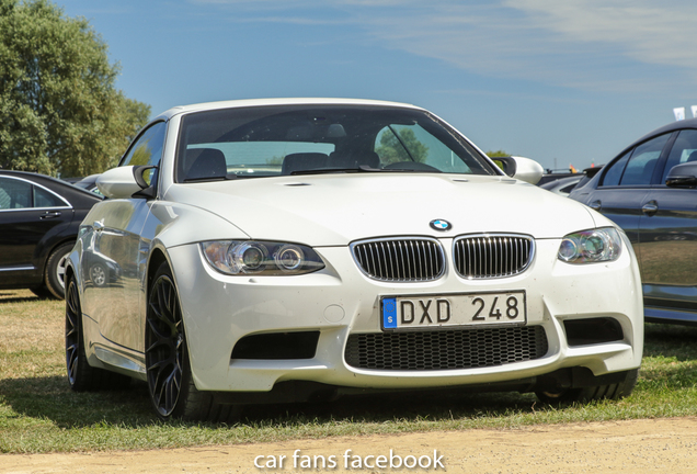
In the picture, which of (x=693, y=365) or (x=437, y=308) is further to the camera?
(x=693, y=365)

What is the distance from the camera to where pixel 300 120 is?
5684 mm

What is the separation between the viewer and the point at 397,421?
432cm

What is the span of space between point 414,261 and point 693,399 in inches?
67.0

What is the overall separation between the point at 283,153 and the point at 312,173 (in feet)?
0.94

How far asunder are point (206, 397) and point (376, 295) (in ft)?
3.00

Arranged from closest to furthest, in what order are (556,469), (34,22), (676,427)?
1. (556,469)
2. (676,427)
3. (34,22)

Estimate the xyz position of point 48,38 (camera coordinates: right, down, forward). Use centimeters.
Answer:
(-1508, -995, 4966)

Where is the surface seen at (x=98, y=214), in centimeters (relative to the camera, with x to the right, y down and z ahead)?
(-160, -14, 631)

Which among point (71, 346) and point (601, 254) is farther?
point (71, 346)

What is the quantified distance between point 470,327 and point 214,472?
131cm

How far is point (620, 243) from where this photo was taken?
182 inches

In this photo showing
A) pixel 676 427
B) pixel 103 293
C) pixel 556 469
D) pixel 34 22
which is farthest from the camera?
pixel 34 22

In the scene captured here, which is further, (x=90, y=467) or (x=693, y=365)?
(x=693, y=365)

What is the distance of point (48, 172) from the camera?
50.4 meters

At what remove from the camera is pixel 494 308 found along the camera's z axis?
421 cm

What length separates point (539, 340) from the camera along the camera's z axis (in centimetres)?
437

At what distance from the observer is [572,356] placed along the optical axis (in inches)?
173

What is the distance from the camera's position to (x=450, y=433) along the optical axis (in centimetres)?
404

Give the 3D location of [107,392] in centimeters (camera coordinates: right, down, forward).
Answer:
(-153, 99, 628)

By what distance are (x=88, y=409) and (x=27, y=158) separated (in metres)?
47.0

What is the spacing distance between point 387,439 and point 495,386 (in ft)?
2.32

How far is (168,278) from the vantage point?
14.7 ft
